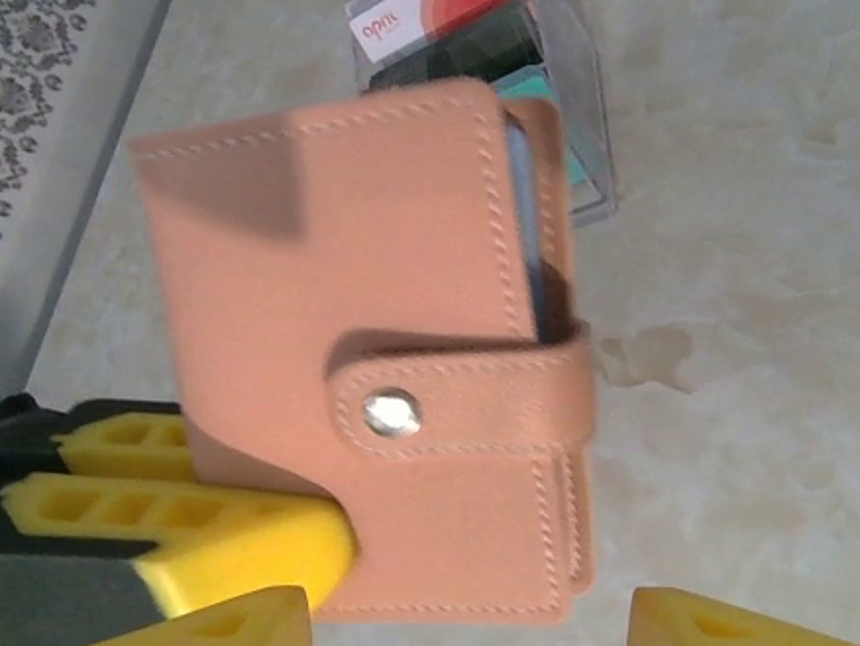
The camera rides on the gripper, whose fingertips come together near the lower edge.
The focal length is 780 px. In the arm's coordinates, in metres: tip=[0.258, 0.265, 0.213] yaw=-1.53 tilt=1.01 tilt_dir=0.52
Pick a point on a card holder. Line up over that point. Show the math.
Card holder: at (370, 366)
Going straight down, the gripper lands at: (837, 643)
Offset right in the picture ≈ -0.028 m
Offset up in the picture ≈ 0.043 m
Picture right, in the arm's axes = (cos(yaw), sin(yaw)) = (cos(-1.53), sin(-1.53)) = (0.041, -0.999)
Picture up, in the arm's axes = (-sin(yaw), cos(yaw)) = (0.999, 0.041)
Move = offset right × picture right + offset up × picture up = -0.028 × (0.041, -0.999) + 0.043 × (0.999, 0.041) = (0.042, 0.030) m
Goal = tip + move = (0.258, 0.265) + (0.042, 0.030) = (0.300, 0.295) m
Distance to move = √(0.042² + 0.030²) = 0.052 m
Lined up already (within 0.02 m)? 0.052 ≥ 0.02, so no
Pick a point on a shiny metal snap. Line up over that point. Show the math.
Shiny metal snap: at (391, 417)
Going straight down, the gripper lands at: (837, 643)
Offset right in the picture ≈ -0.029 m
Offset up in the picture ≈ 0.036 m
Picture right, in the arm's axes = (cos(yaw), sin(yaw)) = (cos(-1.53), sin(-1.53)) = (0.041, -0.999)
Picture up, in the arm's axes = (-sin(yaw), cos(yaw)) = (0.999, 0.041)
Move = offset right × picture right + offset up × picture up = -0.029 × (0.041, -0.999) + 0.036 × (0.999, 0.041) = (0.035, 0.030) m
Goal = tip + move = (0.258, 0.265) + (0.035, 0.030) = (0.293, 0.295) m
Distance to move = √(0.035² + 0.030²) = 0.046 m
Lined up already (within 0.02 m)? 0.046 ≥ 0.02, so no
